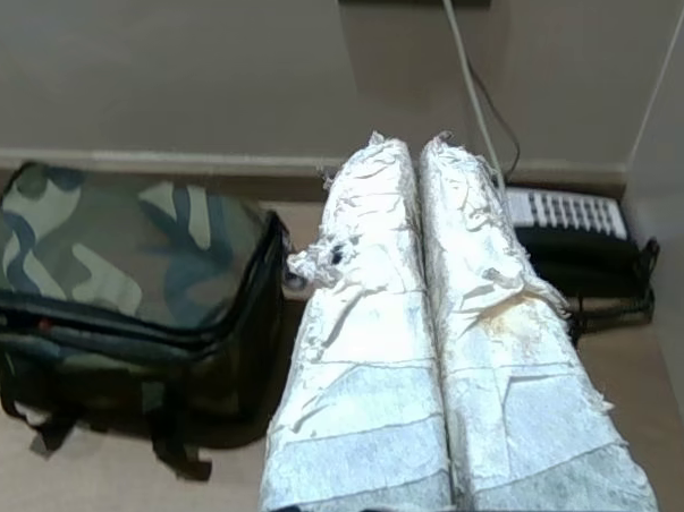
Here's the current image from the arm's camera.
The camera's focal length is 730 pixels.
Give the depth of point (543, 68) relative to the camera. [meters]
0.889
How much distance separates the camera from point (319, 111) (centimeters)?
95.2
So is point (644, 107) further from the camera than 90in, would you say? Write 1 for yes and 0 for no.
0
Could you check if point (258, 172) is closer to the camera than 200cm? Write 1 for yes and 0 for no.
1
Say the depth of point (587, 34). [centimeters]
85.1
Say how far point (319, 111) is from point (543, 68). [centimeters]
28.9
